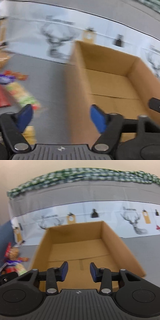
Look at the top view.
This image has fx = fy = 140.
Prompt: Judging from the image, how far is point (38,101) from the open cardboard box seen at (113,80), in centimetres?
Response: roughly 29.9 centimetres

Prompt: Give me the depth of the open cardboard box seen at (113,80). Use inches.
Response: roughly 20.6 inches

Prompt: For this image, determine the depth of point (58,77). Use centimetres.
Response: roughly 46.9 centimetres

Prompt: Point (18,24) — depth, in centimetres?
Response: roughly 55.5 centimetres

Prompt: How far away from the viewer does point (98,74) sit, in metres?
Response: roughly 0.518 metres

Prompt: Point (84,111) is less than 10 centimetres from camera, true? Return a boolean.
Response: false

